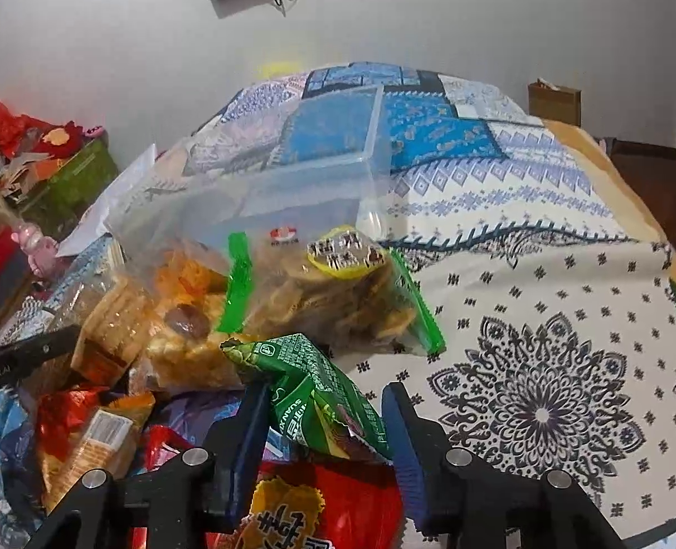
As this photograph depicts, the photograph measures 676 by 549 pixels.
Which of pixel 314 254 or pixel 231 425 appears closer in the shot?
pixel 231 425

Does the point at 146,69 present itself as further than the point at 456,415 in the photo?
Yes

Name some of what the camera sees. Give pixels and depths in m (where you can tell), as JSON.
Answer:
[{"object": "green snack packet", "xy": [317, 386], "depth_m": 0.102}, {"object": "patterned bedspread", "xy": [557, 330], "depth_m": 0.143}, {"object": "clear box", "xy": [306, 163]}]

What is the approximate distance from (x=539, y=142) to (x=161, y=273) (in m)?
0.38

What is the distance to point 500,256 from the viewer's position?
176 millimetres

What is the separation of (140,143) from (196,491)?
1853 mm

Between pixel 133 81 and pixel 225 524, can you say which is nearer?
pixel 225 524

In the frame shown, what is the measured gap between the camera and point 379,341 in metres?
0.17

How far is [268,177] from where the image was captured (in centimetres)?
21.7

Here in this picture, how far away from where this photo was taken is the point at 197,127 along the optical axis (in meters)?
1.43

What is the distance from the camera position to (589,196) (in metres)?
0.23

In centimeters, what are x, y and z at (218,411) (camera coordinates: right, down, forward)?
(-6.3, 7.1, 16.3)

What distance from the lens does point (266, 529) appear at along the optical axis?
0.09 m

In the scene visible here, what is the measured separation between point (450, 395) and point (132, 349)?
6.89 inches

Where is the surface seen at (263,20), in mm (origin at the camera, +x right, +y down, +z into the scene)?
(-276, -1027, 1079)

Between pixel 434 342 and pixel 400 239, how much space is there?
100 millimetres

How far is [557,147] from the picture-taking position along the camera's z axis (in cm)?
30.3

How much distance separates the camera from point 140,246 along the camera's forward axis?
28.9cm
